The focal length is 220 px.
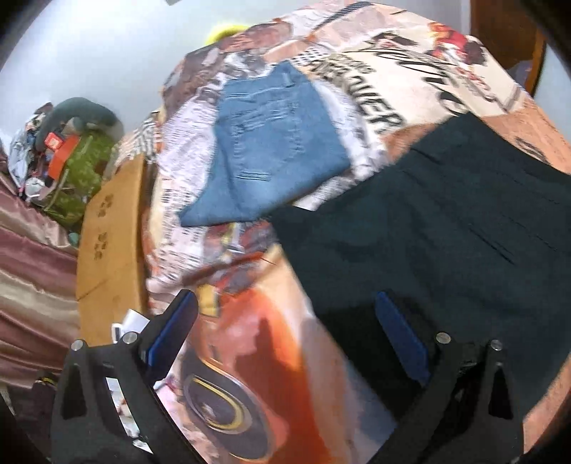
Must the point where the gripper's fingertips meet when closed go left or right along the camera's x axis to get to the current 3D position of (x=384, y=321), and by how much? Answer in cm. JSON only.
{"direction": "right", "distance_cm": 5.1}

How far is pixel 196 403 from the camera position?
17.8cm

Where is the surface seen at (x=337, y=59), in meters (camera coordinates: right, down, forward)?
(0.093, -0.316, 0.309)

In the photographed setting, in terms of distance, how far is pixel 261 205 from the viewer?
273 millimetres

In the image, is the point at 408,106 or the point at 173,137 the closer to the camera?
the point at 408,106

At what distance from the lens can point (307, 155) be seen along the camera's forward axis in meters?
0.26

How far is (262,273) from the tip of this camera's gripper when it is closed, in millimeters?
109

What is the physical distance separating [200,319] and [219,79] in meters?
0.49

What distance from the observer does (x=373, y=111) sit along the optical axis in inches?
8.59

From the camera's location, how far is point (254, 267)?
0.24 m

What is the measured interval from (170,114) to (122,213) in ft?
0.88

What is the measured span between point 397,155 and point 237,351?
10.25 inches

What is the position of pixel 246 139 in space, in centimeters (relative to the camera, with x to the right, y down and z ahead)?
(-6.3, -14.3, 32.3)

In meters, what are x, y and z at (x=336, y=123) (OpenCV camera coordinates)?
(0.070, -0.149, 0.276)

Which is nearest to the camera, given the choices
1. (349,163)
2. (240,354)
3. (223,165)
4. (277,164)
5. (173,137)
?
(240,354)

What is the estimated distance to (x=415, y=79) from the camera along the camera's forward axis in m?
0.21

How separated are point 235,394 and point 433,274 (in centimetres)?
20.9

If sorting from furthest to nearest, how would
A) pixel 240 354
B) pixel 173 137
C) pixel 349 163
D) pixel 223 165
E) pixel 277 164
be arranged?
pixel 173 137
pixel 223 165
pixel 277 164
pixel 349 163
pixel 240 354

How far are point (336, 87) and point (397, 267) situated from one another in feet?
0.95

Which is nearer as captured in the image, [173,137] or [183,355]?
[183,355]

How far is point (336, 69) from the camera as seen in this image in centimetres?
28.5

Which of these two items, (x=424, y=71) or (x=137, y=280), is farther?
(x=137, y=280)

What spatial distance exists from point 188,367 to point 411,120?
38.7 cm

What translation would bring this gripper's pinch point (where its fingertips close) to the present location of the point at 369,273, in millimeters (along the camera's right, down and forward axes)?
(59, -4, 17)

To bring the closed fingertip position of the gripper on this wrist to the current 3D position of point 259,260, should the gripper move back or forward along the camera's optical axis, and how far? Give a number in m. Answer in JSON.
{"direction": "forward", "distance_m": 0.115}

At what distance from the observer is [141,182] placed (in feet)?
1.50

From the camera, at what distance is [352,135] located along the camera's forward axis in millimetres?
255
